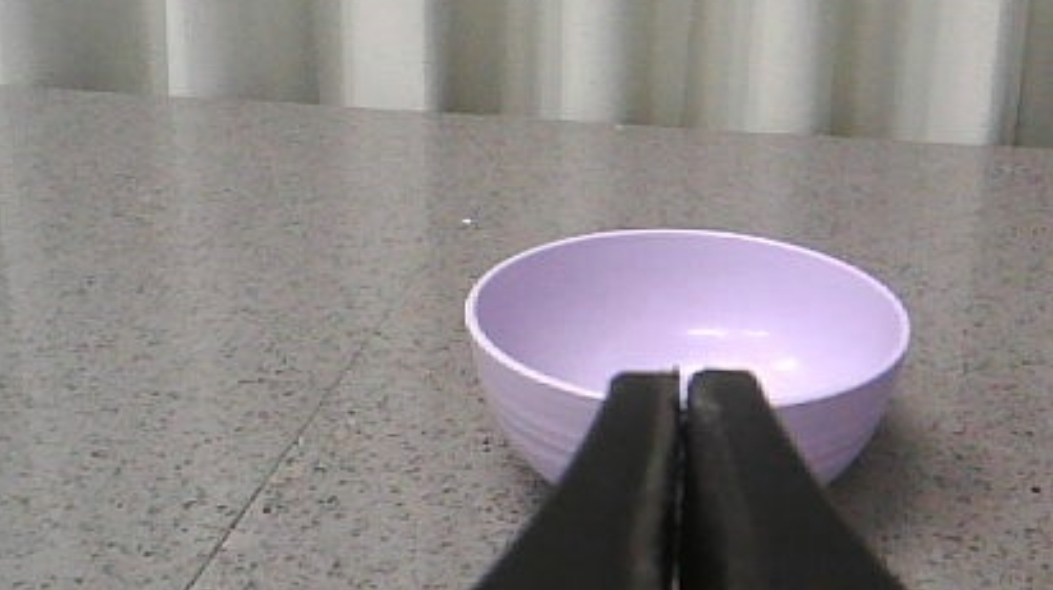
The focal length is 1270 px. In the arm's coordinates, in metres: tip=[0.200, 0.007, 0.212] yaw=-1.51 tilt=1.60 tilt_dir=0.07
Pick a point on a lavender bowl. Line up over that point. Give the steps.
Lavender bowl: pixel (688, 312)
Where the gripper would land: below the image
Gap right in the image ≈ 0.008 m
Gap up in the image ≈ 0.288 m
Image right, in the arm's axes = (cos(yaw), sin(yaw)) = (cos(-1.51), sin(-1.51)) = (0.061, -0.998)
Image up, in the arm's axes = (-sin(yaw), cos(yaw)) = (0.998, 0.061)
Move = gap right * image right + gap up * image up = 0.008 * (0.061, -0.998) + 0.288 * (0.998, 0.061) = (0.288, 0.010) m
New position = tip + move = (0.200, 0.007) + (0.288, 0.010) = (0.488, 0.017) m
Distance to move = sqrt(0.288^2 + 0.010^2) = 0.288 m
Lined up before moving (within 0.02 m)? 0.288 >= 0.02, so no
